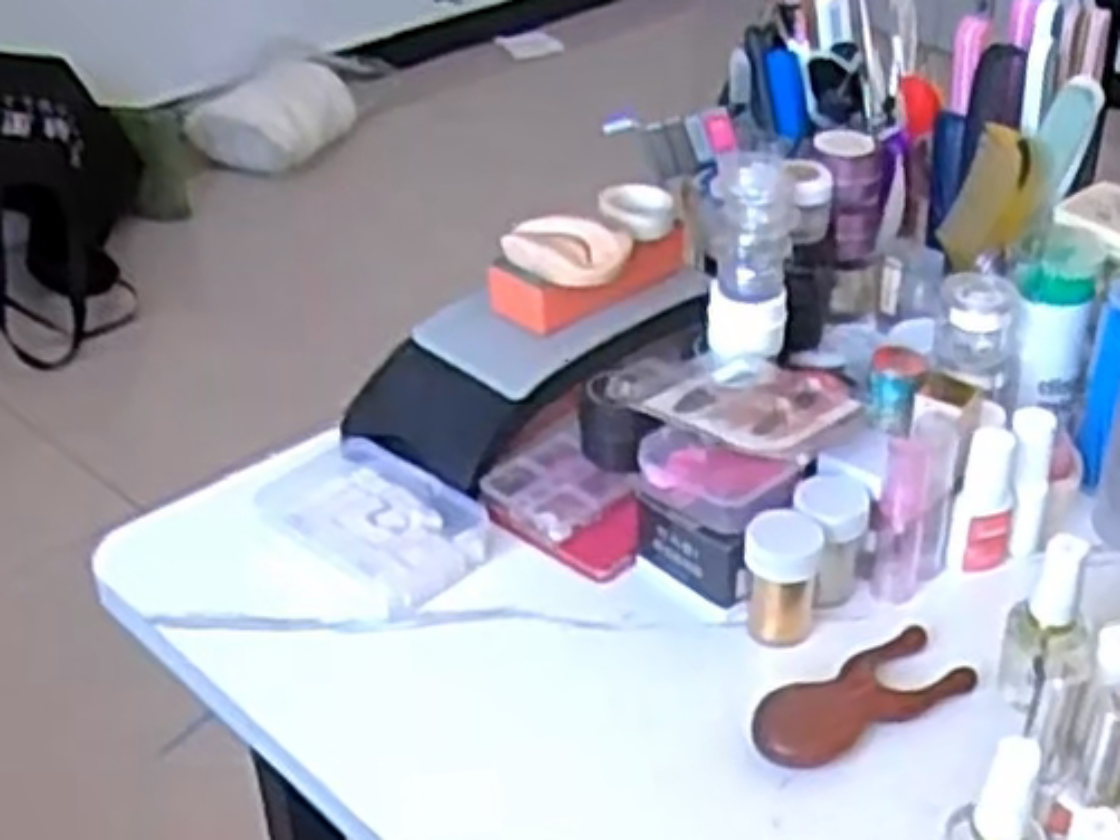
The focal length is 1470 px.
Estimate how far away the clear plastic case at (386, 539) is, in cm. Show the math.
Edge pixels: (299, 463), (456, 584)
True size across the line of sight ≈ 8.3 cm
Apparent size = √((456 - 299)² + (584 - 463)²) = 198 px
Distance from the camera = focal length · true size / apparent size = 1470 · 8.3 / 198 = 61.6 cm
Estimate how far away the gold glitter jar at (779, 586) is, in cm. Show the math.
Edge pixels: (784, 508), (784, 647)
True size across the line of sight ≈ 5.5 cm
Apparent size = 647 - 508 = 139 px
Distance from the camera = focal length · true size / apparent size = 1470 · 5.5 / 139 = 58.2 cm
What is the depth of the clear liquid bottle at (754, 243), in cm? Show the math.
Edge pixels: (754, 151), (743, 359)
True size across the line of sight ≈ 9.0 cm
Apparent size = √((754 - 743)² + (359 - 151)²) = 208 px
Distance from the camera = focal length · true size / apparent size = 1470 · 9.0 / 208 = 63.6 cm
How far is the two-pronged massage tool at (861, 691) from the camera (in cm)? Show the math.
Edge pixels: (774, 763), (969, 667)
True size across the line of sight ≈ 8.2 cm
Apparent size = √((969 - 774)² + (763 - 667)²) = 217 px
Distance from the camera = focal length · true size / apparent size = 1470 · 8.2 / 217 = 55.5 cm
